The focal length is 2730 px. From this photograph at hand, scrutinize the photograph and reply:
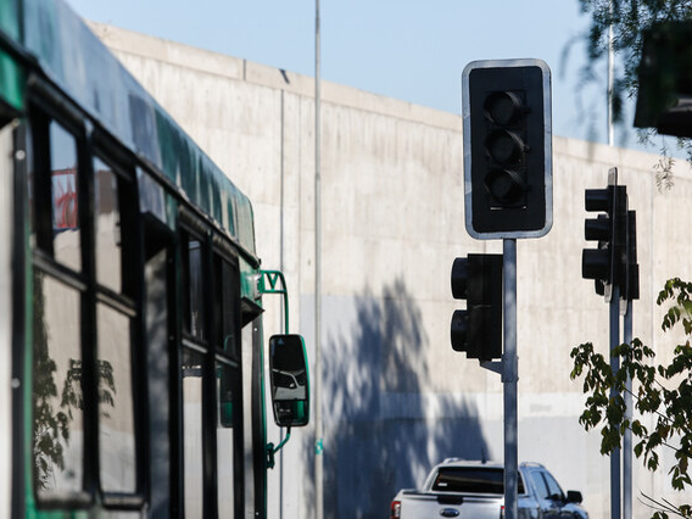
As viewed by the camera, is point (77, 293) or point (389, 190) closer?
point (77, 293)

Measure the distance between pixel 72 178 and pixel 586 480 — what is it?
6961 cm

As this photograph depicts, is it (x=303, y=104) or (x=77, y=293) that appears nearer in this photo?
(x=77, y=293)

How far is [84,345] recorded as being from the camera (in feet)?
23.7

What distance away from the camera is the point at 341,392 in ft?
199

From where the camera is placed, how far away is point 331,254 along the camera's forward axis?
199 ft

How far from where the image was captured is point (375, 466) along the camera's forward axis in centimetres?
6219

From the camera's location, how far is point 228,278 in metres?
12.4

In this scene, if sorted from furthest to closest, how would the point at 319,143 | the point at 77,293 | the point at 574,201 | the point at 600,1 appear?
the point at 574,201 > the point at 319,143 > the point at 600,1 > the point at 77,293

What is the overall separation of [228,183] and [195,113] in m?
40.1

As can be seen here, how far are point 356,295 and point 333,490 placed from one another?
496 cm

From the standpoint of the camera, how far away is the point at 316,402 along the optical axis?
5645 centimetres

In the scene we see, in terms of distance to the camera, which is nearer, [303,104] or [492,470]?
[492,470]

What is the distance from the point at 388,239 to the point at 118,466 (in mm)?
55793

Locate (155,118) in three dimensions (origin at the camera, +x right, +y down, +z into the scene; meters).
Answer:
(-0.67, -0.50, 9.62)

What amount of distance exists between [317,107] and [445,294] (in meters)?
11.6

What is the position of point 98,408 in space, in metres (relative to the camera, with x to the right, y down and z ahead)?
(-0.67, 0.40, 7.39)

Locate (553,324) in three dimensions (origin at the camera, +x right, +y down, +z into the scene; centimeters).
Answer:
(560, 176, 7367)

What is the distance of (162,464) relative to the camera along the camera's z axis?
891 centimetres

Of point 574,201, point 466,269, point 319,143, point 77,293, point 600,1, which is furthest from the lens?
point 574,201

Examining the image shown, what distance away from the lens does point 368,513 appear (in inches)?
2418

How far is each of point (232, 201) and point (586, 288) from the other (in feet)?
206

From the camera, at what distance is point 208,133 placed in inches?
2118
